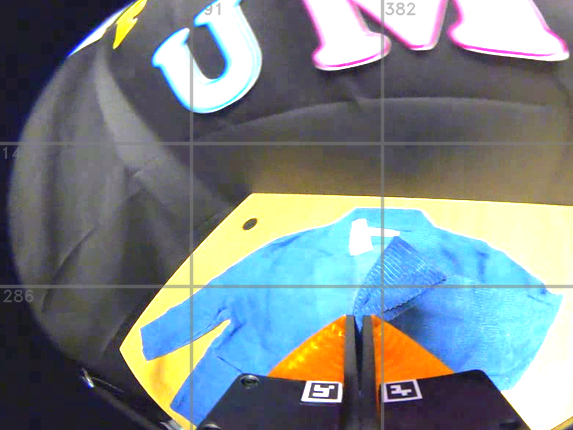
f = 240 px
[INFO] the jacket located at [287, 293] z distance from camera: 360 mm.
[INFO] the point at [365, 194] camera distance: 507 mm.
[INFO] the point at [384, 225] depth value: 396 mm.
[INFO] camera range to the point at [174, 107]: 561 mm.
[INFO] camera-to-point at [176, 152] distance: 758 mm.
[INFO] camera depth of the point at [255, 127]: 502 mm.
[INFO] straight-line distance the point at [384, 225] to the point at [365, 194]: 135 mm.
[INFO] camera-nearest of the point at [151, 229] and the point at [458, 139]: The point at [458, 139].
